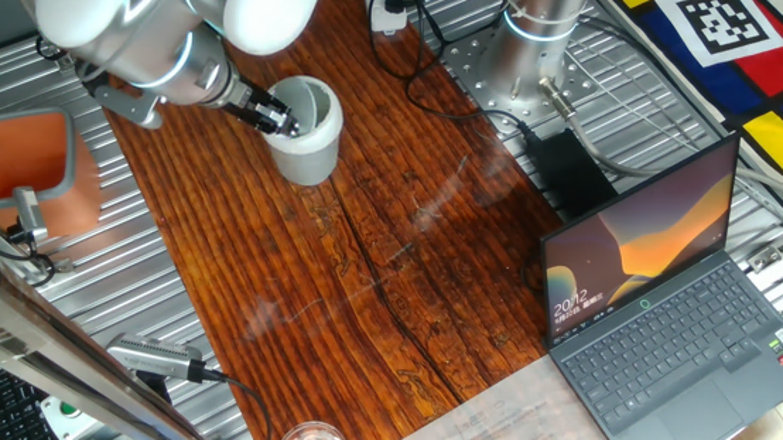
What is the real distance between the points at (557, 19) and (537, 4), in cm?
4.4
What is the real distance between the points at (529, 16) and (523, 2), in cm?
2.6
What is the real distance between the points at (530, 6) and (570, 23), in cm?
8.2
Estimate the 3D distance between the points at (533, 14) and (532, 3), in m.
0.022
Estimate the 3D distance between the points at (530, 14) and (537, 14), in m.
0.012
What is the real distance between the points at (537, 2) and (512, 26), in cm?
8.1
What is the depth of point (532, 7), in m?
1.030
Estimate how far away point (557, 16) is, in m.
1.031
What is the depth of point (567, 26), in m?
1.065
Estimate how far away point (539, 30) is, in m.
1.062
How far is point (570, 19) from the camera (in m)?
1.050
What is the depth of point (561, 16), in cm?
103.3
